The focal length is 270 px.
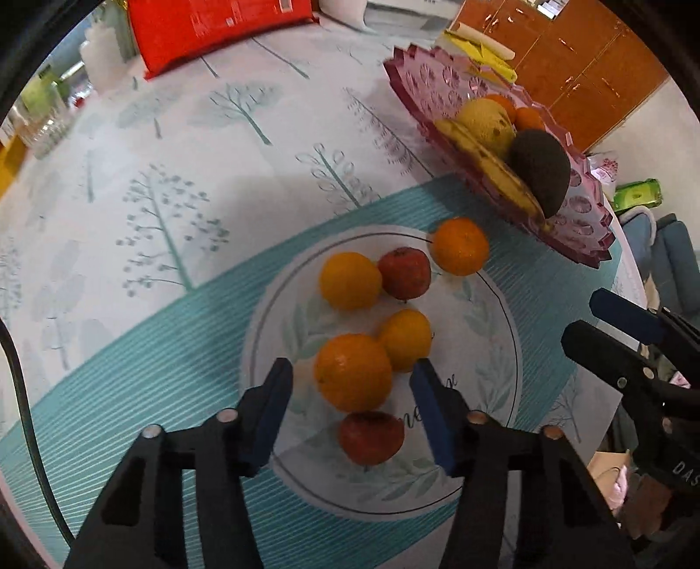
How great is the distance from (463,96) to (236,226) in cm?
28.8

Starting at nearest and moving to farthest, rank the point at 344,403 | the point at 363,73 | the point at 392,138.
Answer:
the point at 344,403, the point at 392,138, the point at 363,73

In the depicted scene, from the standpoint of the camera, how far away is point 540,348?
189 millimetres

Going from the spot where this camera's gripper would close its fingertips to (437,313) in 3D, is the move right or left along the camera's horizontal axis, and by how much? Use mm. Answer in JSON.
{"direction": "right", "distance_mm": 61}

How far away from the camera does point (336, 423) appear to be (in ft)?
0.473

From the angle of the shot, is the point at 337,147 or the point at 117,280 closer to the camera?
the point at 117,280

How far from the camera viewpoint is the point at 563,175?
14.7cm

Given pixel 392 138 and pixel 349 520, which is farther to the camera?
pixel 392 138

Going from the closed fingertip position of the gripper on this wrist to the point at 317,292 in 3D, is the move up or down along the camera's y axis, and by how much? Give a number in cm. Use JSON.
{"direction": "up", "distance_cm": 3.8}

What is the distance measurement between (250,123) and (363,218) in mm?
137

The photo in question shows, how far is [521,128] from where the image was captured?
0.694 ft

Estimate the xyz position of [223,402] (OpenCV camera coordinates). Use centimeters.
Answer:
(-7.2, 6.1, 13.4)

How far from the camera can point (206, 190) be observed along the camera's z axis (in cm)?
16.5

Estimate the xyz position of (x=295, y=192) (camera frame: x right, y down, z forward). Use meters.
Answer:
(-0.037, -0.074, 0.178)

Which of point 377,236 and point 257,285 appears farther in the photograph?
point 377,236

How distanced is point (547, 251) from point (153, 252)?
35.1 cm

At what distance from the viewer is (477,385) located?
0.168 metres

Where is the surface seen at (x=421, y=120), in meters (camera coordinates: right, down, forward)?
(0.043, -0.104, 0.129)

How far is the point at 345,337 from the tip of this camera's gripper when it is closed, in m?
0.015

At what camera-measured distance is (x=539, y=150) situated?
5.82 inches

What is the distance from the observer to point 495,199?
129mm

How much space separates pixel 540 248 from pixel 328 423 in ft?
0.829

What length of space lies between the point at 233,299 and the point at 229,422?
0.095 metres

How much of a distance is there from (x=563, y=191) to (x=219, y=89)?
34.1cm

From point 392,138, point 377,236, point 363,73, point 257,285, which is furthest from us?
point 363,73

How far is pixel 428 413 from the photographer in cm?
9.0

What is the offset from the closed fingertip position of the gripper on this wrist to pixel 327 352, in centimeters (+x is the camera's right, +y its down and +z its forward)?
(-1.0, -0.8, -0.3)
